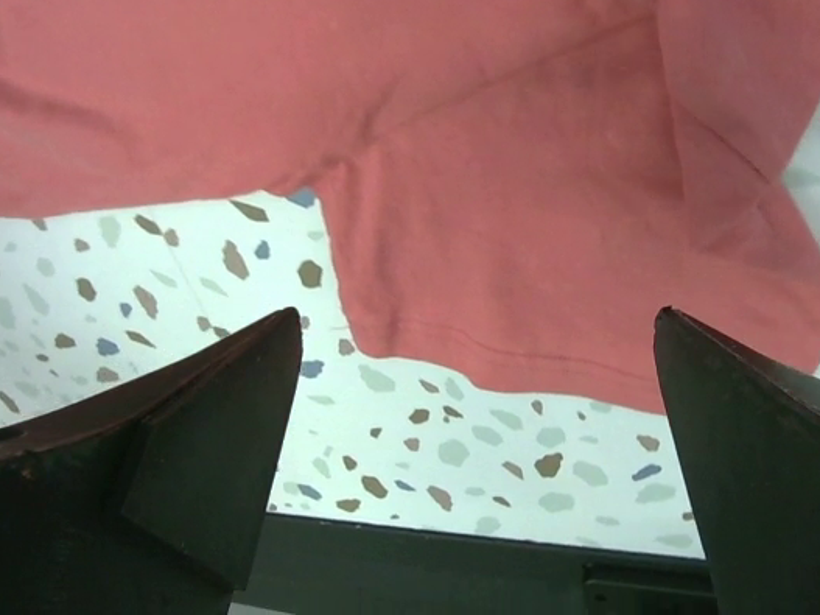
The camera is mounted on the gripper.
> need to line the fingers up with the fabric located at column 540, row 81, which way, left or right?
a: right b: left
a
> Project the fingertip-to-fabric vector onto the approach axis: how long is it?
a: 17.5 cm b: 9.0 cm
b
